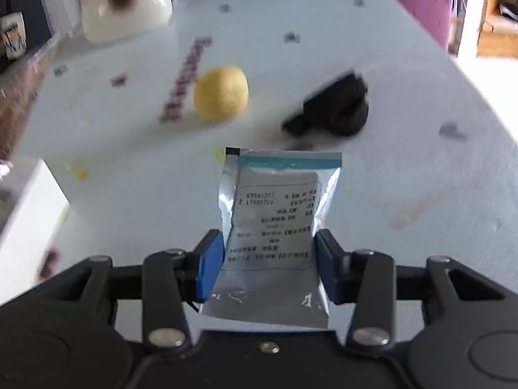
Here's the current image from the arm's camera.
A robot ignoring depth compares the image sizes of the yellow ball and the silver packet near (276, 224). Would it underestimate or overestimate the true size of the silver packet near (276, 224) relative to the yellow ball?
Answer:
overestimate
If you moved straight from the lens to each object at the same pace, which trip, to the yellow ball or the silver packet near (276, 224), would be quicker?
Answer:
the silver packet
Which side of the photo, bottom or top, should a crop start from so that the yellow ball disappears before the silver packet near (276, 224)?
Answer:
top
